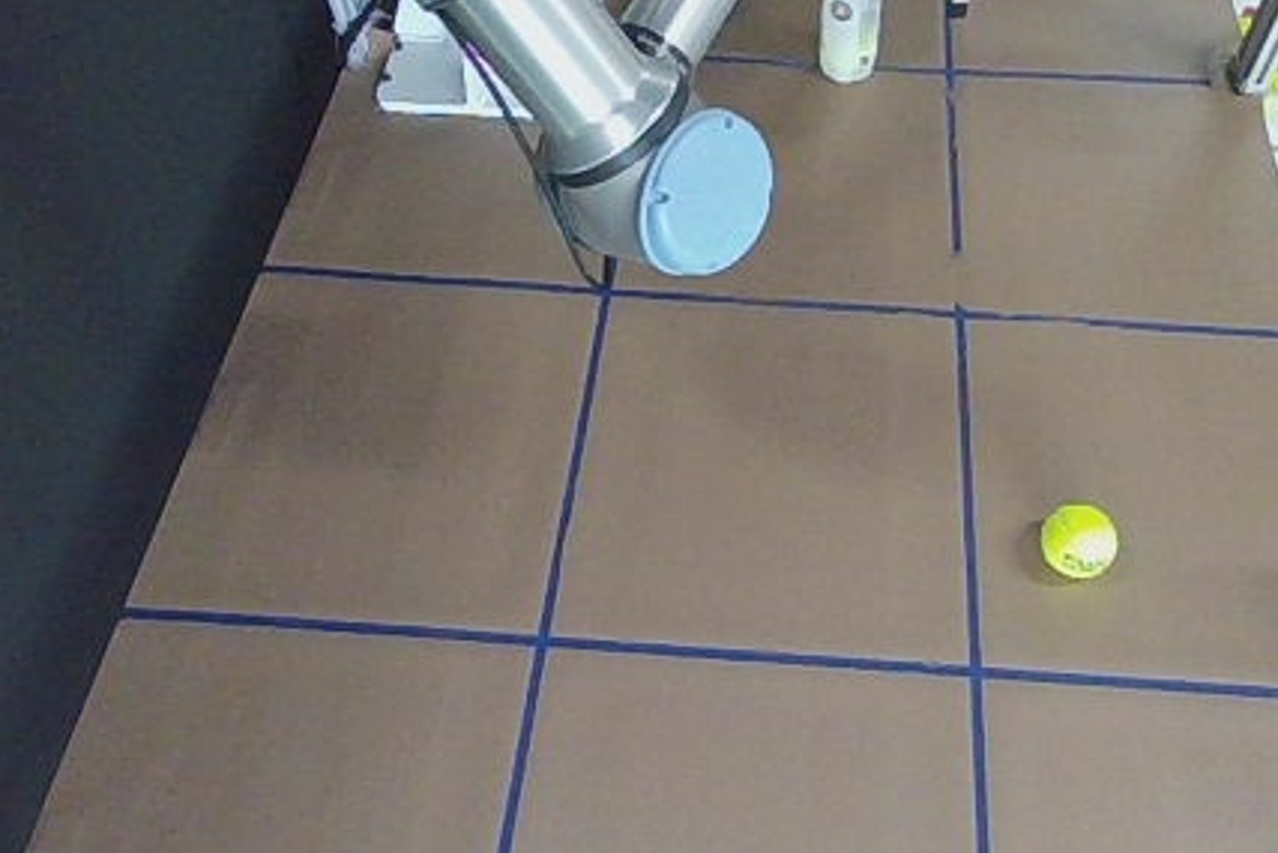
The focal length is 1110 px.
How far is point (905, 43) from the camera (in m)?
1.495
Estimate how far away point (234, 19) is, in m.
1.331
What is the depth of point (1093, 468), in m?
1.125
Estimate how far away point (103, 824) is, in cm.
93.2
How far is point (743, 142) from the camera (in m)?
0.779
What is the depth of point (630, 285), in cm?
125.7
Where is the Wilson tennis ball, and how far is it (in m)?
(1078, 540), 1.020 m
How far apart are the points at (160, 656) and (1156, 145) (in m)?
1.238
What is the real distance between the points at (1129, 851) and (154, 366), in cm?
110.5
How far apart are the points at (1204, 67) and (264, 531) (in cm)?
126.5
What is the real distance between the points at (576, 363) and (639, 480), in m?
0.159
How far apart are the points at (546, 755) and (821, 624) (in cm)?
27.1
